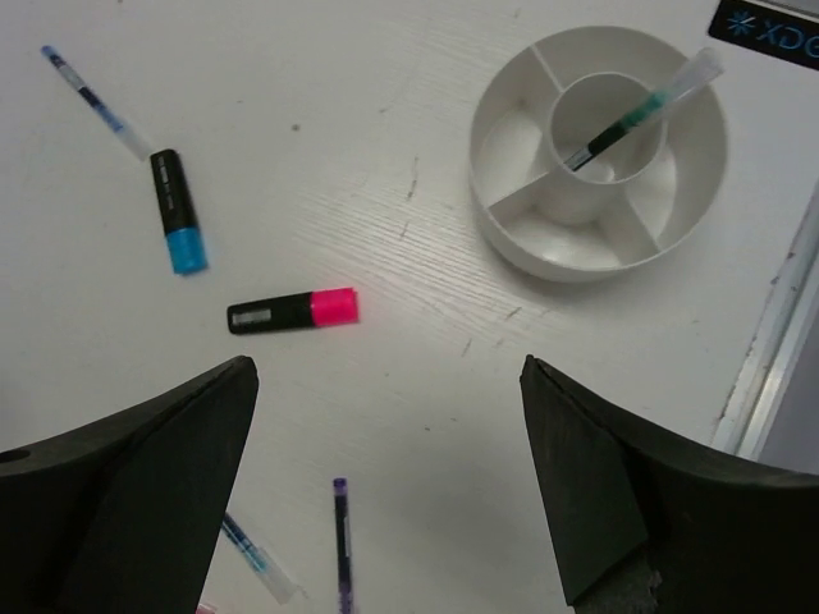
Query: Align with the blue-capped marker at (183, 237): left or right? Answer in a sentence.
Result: In the photo, the blue-capped marker at (183, 237) is found to the left of the gripper.
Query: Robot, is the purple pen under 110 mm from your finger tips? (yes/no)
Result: no
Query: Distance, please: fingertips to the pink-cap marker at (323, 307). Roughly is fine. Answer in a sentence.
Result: The distance separating the pink-cap marker at (323, 307) from the fingertips is 245 mm.
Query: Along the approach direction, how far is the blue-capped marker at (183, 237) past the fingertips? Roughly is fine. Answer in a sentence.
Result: Only counting the approach direction, the blue-capped marker at (183, 237) is forward of the fingertip plane by 222 mm.
